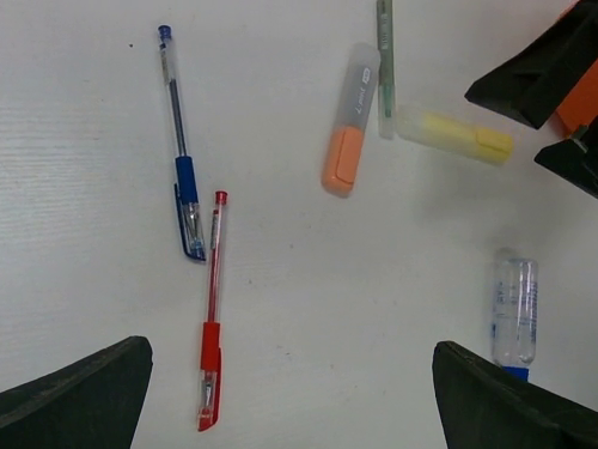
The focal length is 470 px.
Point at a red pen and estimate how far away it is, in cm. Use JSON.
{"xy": [211, 311], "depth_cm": 29.2}
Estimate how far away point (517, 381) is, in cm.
10.6
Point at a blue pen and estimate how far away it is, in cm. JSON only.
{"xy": [179, 144], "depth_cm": 28.9}
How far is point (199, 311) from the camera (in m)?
0.291
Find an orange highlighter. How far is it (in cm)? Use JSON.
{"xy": [347, 120], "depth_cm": 34.2}
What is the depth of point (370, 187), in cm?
35.4
